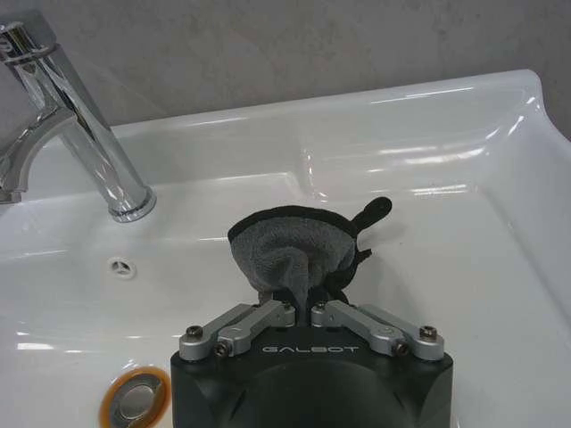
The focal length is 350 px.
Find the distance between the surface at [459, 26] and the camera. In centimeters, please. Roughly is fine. Depth: 31 centimeters.
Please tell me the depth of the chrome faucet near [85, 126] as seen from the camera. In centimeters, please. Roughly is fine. I'd estimate 30 centimeters.
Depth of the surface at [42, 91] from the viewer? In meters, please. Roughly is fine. Looks like 0.27 meters.
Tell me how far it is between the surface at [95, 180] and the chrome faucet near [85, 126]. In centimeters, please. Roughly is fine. 6 centimeters or so.
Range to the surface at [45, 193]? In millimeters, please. Looks like 424 millimeters.
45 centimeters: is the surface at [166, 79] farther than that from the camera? no
